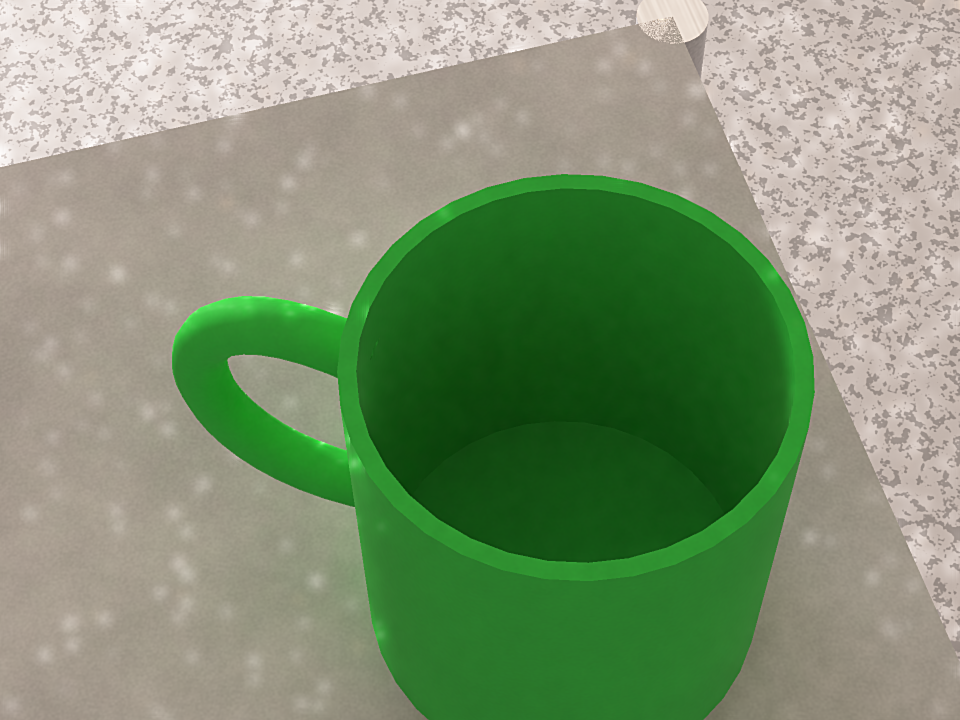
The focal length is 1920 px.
Estimate the distance between the camera and the mug seen at [544, 443]. Answer in inches. Just the number.
=> 15.2
Estimate the camera's range to pixel [457, 332]. Answer in inches. Just the number.
=> 13.7
What is the true 3D distance from pixel [808, 306] to the mug seen at [544, 443] in inches? Just the number.
=> 32.2
